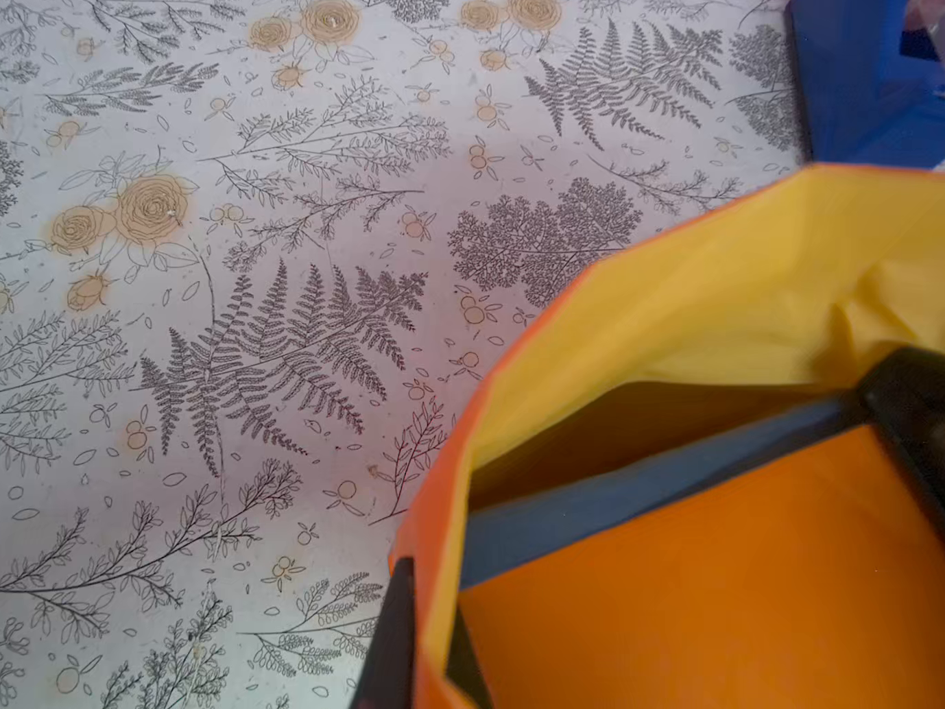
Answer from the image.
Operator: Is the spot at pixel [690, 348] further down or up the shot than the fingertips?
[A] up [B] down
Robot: A
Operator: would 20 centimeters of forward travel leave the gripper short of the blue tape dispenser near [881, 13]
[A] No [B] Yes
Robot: B
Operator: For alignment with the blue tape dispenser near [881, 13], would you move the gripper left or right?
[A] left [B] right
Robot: B
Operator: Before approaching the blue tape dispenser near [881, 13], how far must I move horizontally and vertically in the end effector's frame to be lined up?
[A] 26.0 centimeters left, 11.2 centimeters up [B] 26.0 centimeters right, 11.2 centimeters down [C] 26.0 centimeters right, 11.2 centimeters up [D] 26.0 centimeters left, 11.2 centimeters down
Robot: C
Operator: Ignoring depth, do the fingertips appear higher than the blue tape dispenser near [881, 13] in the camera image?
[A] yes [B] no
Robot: B
